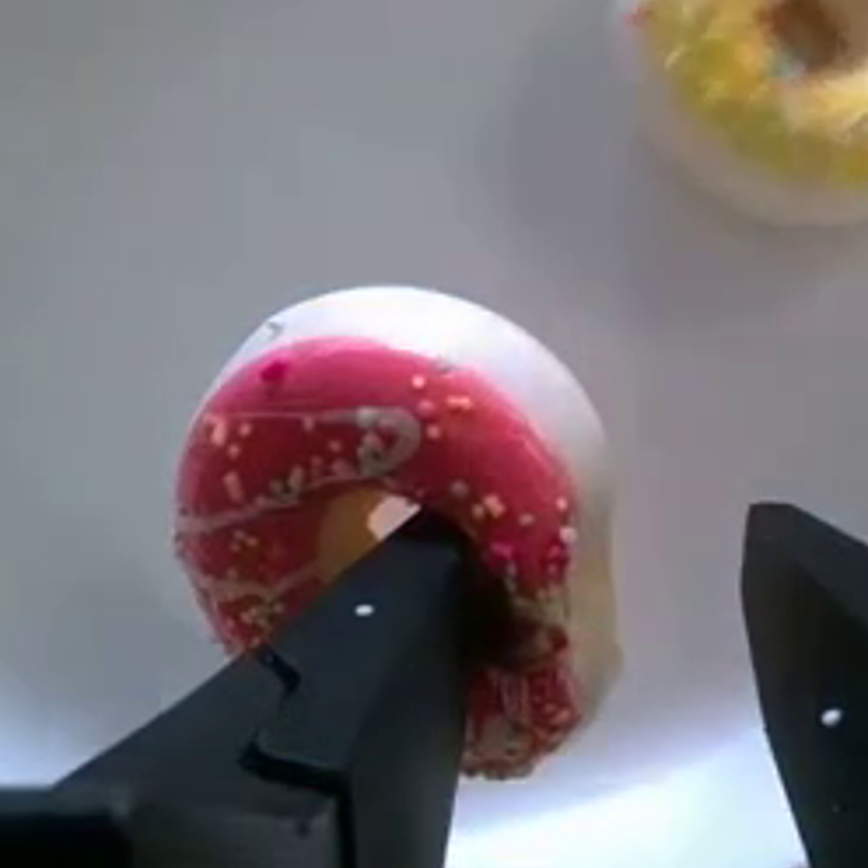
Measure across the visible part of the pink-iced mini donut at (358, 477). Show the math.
Actual size: about 4.1 cm
Opposite edges: (205, 403), (614, 610)
Apparent size = sqrt((614 - 205)^2 + (610 - 403)^2) = 458 px
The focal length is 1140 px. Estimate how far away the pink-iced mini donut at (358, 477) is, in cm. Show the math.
Depth = focal length * actual size / apparent size = 1140 * 4.1 / 458 = 10.2 cm
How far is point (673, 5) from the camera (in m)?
0.136
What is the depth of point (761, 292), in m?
0.148
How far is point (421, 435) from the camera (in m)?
0.097
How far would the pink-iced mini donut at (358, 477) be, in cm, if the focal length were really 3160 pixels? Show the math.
Depth = focal length * actual size / apparent size = 3160 * 4.1 / 458 = 28.3 cm
